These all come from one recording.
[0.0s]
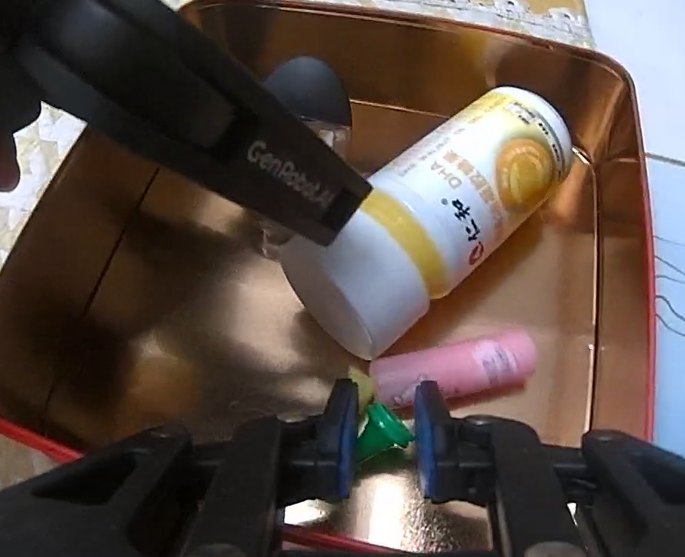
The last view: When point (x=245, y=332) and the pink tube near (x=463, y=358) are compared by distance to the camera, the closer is the pink tube near (x=463, y=358).
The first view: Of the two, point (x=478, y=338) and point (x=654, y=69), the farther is point (x=654, y=69).
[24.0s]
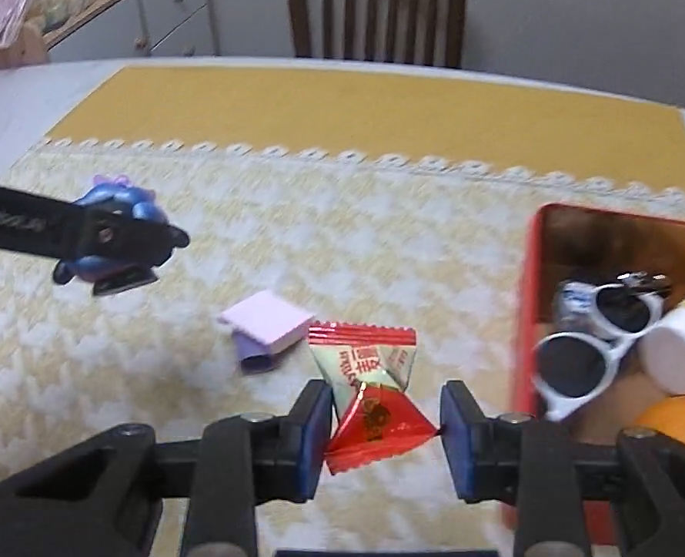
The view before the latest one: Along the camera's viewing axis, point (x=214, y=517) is 6.6 cm out.
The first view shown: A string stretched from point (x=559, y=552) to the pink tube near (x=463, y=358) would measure 11.6 cm.
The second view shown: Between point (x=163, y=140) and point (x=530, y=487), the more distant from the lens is point (x=163, y=140).
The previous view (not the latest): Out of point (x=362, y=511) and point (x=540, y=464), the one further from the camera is point (x=362, y=511).
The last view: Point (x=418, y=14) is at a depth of 107.4 cm.
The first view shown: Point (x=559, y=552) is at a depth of 5.6 cm.
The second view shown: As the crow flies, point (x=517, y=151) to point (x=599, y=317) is 21.7 cm.
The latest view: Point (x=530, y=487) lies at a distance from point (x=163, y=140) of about 51.5 cm.
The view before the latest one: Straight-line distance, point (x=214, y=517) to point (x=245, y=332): 13.3 cm.
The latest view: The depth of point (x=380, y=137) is 49.3 cm.
